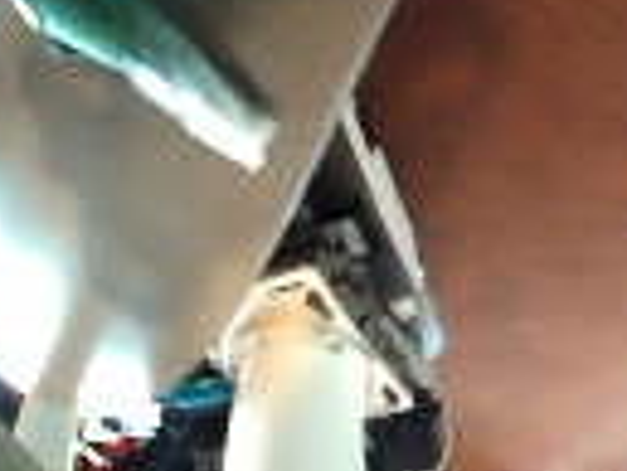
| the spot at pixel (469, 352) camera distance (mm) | 1409 |
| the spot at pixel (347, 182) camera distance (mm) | 731 |
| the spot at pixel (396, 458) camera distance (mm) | 556 |
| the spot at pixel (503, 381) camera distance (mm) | 1529 |
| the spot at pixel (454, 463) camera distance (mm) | 2132 |
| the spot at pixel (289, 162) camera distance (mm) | 127 |
